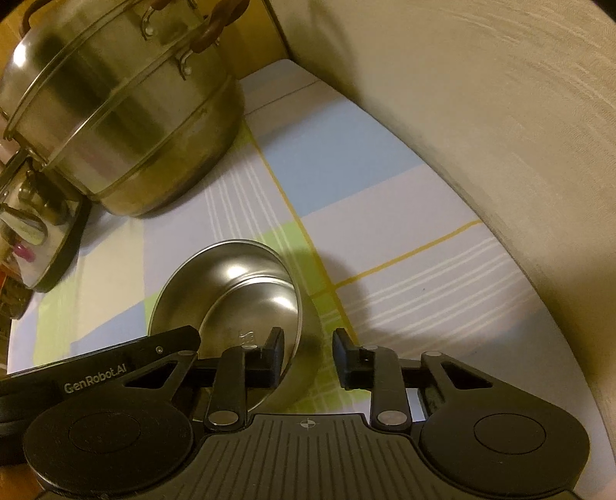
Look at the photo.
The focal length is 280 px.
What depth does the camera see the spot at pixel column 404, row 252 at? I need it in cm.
19.1 cm
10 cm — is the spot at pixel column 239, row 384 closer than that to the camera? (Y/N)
Y
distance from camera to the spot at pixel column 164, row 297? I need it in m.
0.163 m
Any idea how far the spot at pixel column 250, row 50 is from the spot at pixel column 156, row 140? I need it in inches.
12.0 in
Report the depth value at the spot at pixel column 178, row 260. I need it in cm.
26.6 cm
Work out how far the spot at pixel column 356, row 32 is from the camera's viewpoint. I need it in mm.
197 mm
